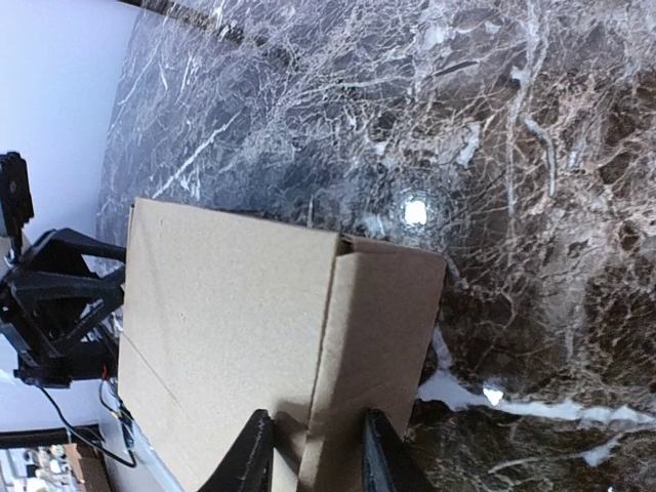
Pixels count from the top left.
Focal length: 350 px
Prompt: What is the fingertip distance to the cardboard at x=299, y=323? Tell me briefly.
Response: The cardboard at x=299, y=323 lies roughly 0.034 m from the fingertips.

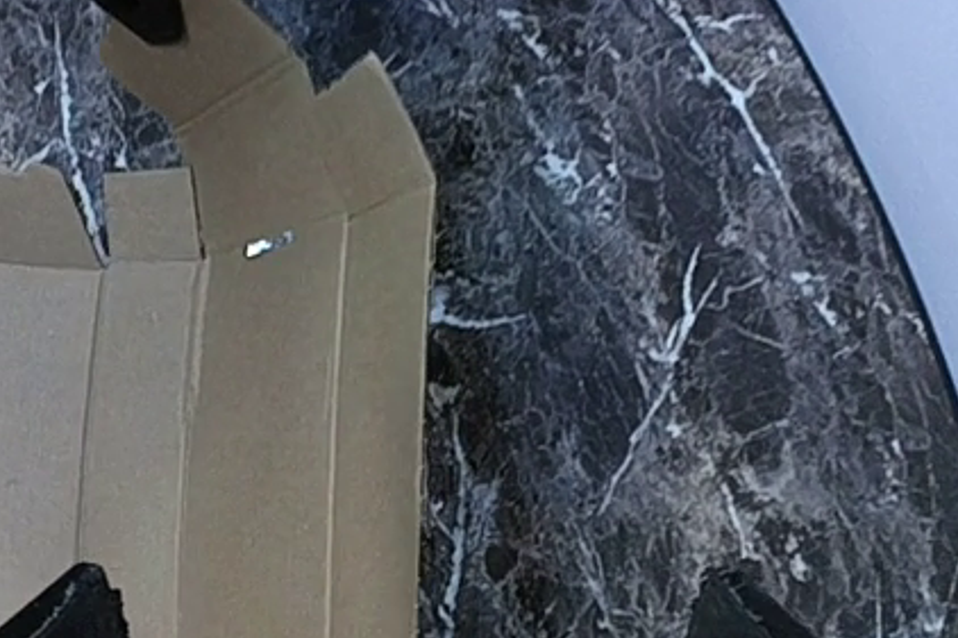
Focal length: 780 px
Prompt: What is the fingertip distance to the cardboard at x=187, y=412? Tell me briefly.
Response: The cardboard lies roughly 0.249 m from the fingertips.

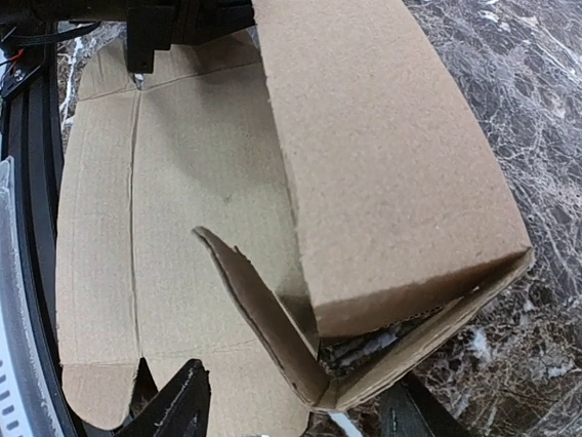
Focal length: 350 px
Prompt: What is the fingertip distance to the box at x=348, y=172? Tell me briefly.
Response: The box lies roughly 0.062 m from the fingertips.

